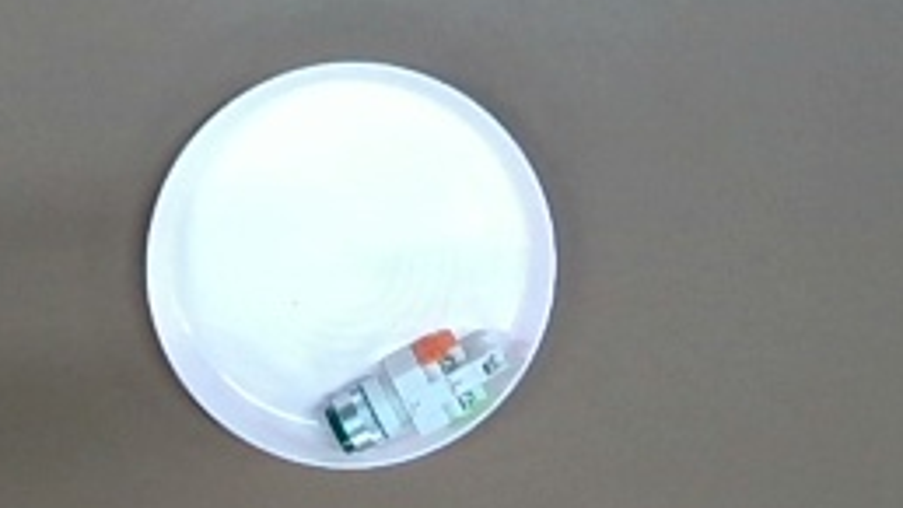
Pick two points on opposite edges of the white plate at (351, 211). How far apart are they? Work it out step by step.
Actual size ≈ 18.4 cm
Opposite edges: (148, 266), (554, 266)
Apparent size = 554 - 148 = 406 px
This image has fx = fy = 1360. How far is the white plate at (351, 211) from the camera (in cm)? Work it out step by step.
Depth = focal length × actual size / apparent size = 1360 × 18.4 / 406 = 61.6 cm
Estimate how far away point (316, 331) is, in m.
0.62
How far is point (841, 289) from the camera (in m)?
0.63
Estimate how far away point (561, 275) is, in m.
0.63
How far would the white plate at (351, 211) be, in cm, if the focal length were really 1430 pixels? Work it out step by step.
Depth = focal length × actual size / apparent size = 1430 × 18.4 / 406 = 64.8 cm
